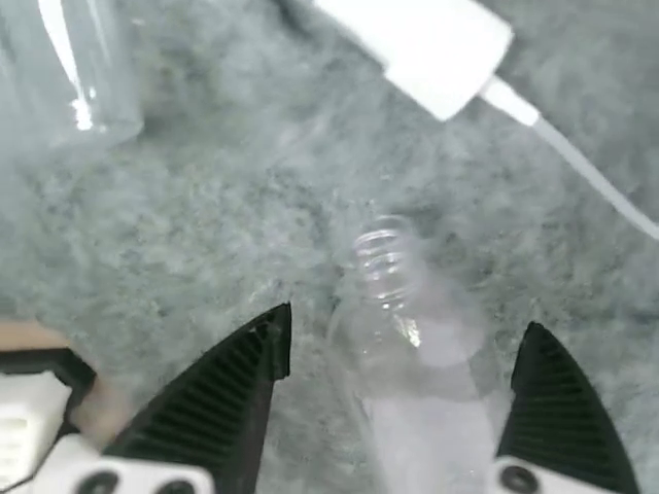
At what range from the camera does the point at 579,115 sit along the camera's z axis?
11.8 cm

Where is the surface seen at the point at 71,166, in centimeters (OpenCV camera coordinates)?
(-7.0, -2.2, 12.3)

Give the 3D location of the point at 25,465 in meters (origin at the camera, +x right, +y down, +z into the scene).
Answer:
(-0.096, 0.067, 0.141)

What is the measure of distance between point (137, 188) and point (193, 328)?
4.6 cm

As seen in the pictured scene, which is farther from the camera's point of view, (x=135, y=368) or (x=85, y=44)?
(x=135, y=368)

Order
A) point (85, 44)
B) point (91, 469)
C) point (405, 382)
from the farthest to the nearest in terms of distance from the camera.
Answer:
point (405, 382)
point (85, 44)
point (91, 469)

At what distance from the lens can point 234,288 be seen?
138 millimetres

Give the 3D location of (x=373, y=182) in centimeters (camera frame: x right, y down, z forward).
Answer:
(0.9, -1.8, 12.5)

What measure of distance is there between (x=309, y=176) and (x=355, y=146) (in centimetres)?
1.5

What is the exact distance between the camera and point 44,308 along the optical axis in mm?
141

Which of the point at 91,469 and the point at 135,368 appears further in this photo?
the point at 135,368

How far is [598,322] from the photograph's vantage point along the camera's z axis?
14.3 centimetres

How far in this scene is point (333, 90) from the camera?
0.376 ft

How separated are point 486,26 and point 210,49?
0.062m

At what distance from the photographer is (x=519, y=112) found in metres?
0.106

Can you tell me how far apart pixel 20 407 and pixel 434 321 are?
12.5cm

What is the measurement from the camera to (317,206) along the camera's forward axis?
5.01 inches

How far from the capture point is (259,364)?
10.8 centimetres

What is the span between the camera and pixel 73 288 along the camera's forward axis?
0.138 m

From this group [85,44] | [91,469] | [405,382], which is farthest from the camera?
[405,382]

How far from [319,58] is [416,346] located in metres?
0.087

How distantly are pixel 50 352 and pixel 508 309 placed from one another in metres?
0.143
